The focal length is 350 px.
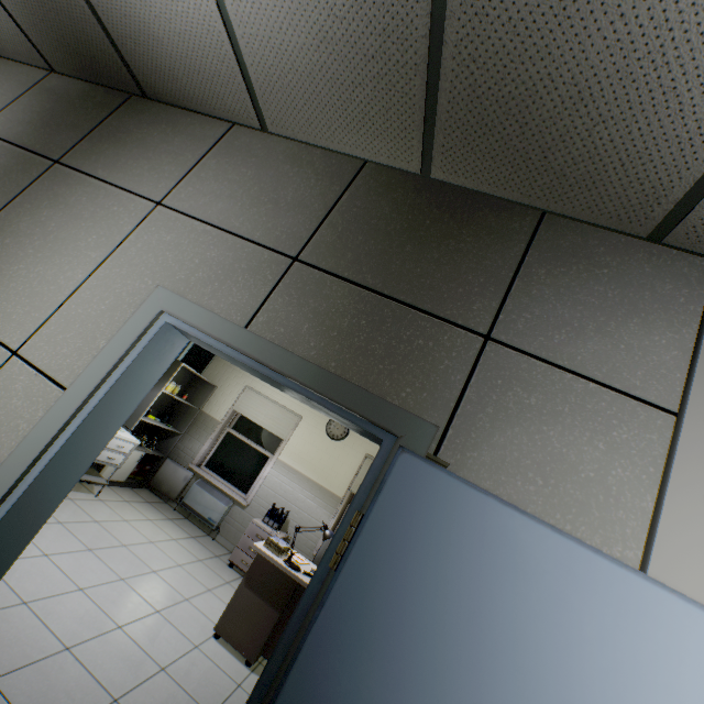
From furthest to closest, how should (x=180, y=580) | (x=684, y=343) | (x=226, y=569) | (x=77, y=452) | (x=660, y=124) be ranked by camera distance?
(x=226, y=569)
(x=180, y=580)
(x=77, y=452)
(x=684, y=343)
(x=660, y=124)

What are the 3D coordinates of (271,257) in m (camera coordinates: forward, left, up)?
(1.67, 0.38, 0.45)

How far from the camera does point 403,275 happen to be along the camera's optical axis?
5.04ft

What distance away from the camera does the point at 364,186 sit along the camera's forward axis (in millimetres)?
1788

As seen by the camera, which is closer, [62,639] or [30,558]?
[62,639]

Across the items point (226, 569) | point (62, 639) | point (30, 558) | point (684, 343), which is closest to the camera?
point (684, 343)

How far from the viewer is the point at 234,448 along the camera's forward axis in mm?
6559

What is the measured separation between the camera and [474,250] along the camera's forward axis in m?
1.55

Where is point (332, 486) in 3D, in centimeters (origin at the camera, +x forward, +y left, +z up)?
(595, 33, -228)

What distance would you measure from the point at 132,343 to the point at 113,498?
4.86m

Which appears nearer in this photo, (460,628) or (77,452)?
(460,628)

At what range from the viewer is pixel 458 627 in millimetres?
907

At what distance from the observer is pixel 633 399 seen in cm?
121

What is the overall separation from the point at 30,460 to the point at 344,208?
1.69 m

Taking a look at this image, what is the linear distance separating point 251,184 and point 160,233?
0.54m

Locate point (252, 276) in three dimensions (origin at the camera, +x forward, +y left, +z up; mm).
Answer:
(1636, 463, 350)

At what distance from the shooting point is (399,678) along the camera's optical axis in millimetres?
886

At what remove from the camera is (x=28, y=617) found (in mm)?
2459

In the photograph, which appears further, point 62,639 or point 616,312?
point 62,639

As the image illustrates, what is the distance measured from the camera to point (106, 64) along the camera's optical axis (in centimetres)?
226

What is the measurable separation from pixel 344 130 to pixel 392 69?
1.33ft

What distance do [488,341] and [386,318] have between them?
0.41 metres

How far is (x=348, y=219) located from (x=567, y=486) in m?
1.41
